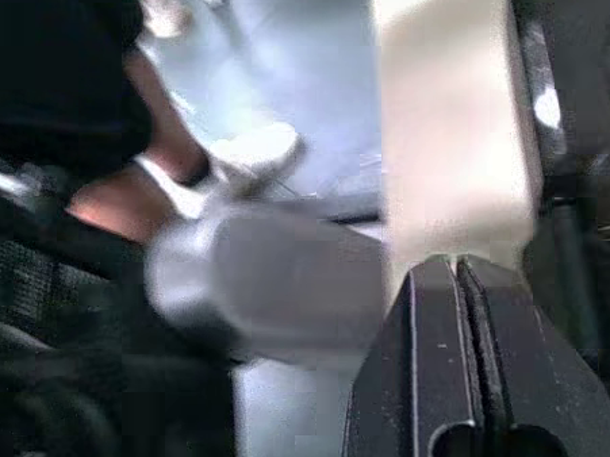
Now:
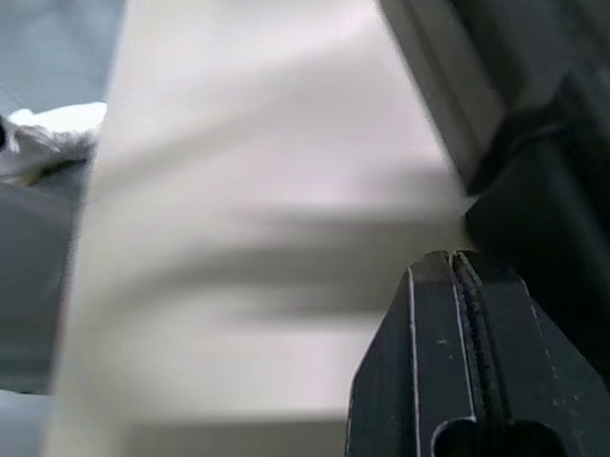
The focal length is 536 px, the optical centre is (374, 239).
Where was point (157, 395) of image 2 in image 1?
hidden
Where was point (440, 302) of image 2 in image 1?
on the gripper
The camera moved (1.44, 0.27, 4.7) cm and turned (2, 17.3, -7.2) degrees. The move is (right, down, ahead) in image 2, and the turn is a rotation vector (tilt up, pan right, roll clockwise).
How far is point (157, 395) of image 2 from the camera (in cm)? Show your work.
Match in image 1: hidden, so can't triangulate
Depth by eye ≈ 10.0 cm
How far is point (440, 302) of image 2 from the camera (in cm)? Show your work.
Match in image 1: it moves with the camera, so can't triangulate
Depth by eye ≈ 7.5 cm
